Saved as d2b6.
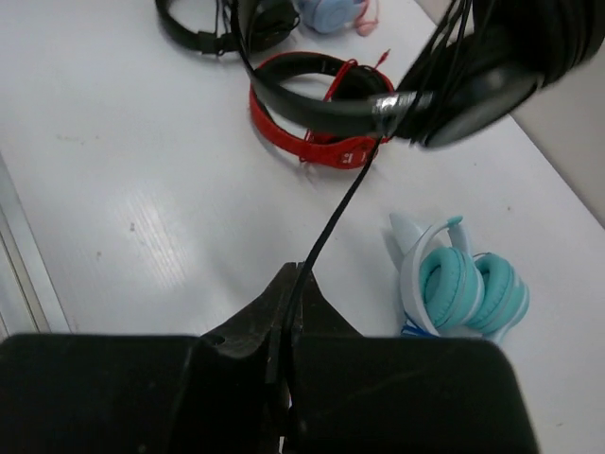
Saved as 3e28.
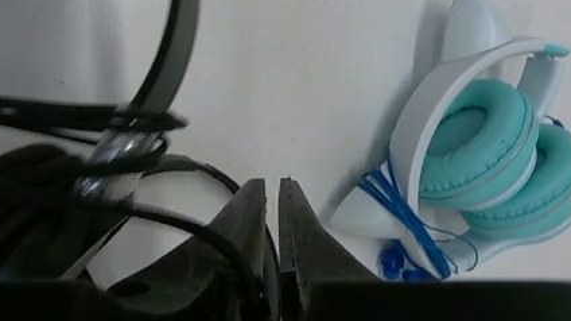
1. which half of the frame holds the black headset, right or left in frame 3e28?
left
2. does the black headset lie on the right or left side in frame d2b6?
right
